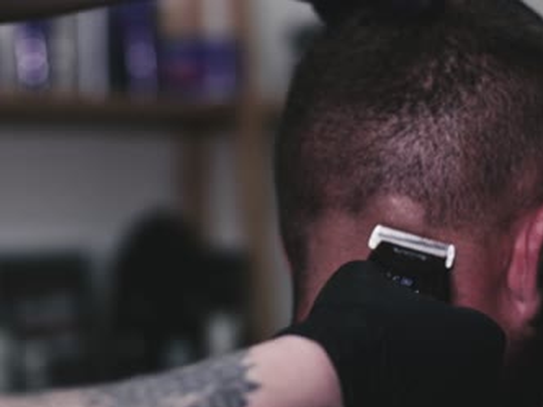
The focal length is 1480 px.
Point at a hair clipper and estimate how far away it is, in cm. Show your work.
Pixel: (414, 262)
Endpoints: (372, 236), (448, 281)
Size in pixels = sqrt((448 - 372)**2 + (281 - 236)**2) = 88 px
Actual size ~ 4.6 cm
Distance from the camera = focal length * actual size / size in pixels = 1480 * 4.6 / 88 = 77.4 cm
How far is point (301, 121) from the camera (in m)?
0.891
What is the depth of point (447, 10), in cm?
86.4
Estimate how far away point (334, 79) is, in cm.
87.9
